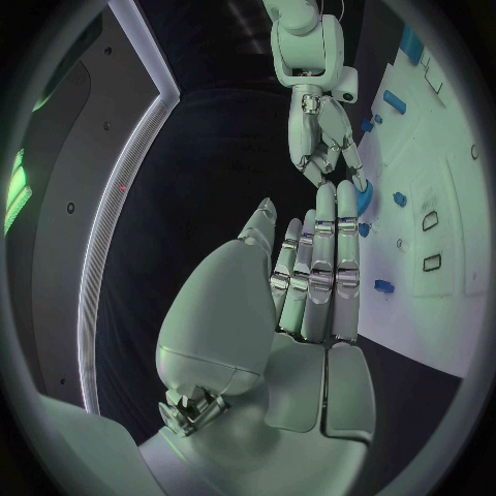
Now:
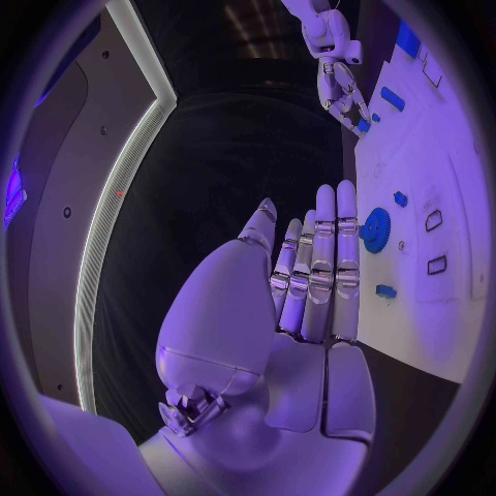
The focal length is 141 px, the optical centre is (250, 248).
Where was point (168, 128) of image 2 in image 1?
[171, 124]
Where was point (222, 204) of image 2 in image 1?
[226, 199]
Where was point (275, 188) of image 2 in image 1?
[278, 185]
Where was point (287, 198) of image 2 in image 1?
[290, 195]
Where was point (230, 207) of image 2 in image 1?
[234, 202]
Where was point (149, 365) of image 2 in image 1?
[152, 358]
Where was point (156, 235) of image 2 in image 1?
[159, 230]
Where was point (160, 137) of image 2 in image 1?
[163, 133]
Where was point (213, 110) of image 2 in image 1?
[216, 106]
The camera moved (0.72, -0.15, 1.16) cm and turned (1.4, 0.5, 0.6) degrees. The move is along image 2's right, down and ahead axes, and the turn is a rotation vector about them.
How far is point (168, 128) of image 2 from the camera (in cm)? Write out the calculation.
In image 1: (171, 124)
Lens distortion: too large to triangulate
Depth by eye ≈ 93.0 cm
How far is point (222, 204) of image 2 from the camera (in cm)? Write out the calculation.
In image 1: (226, 199)
Lens distortion: too large to triangulate
Depth by eye ≈ 70.4 cm
